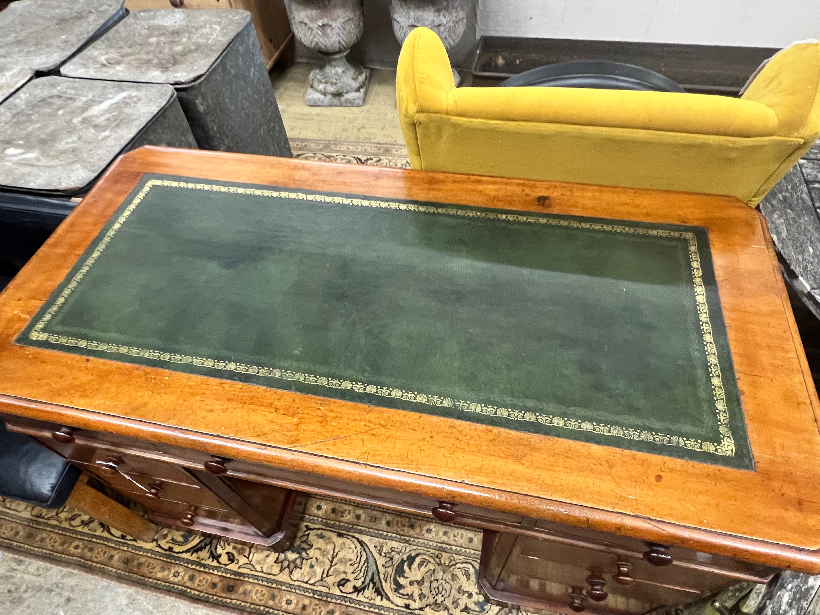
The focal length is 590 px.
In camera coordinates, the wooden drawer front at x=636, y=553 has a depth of 0.730m.
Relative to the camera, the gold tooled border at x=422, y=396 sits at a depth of 0.760m.
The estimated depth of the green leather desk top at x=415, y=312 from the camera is 0.847m.
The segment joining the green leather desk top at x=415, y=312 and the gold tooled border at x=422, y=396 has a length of 0.138m.
